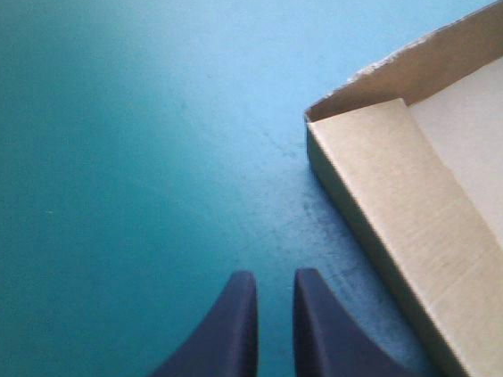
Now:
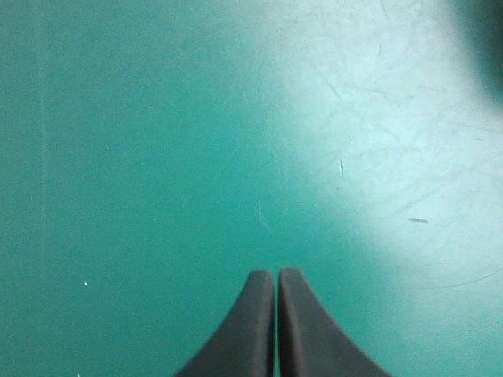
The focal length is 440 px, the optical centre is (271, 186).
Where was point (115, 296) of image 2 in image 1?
out of view
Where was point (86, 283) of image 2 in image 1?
out of view
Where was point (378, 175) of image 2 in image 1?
out of view
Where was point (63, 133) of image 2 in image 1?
out of view
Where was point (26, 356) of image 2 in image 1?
out of view
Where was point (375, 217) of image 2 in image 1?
out of view
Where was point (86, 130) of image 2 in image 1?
out of view
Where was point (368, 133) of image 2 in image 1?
out of view
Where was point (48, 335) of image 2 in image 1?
out of view
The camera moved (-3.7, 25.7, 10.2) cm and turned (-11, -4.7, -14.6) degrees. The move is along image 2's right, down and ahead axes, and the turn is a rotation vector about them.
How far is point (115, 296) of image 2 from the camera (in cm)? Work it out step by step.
Match in image 1: out of view, so can't triangulate
Depth by eye ≈ 26.0 cm
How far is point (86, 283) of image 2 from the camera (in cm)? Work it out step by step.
Match in image 1: out of view, so can't triangulate
Depth by eye ≈ 26.3 cm
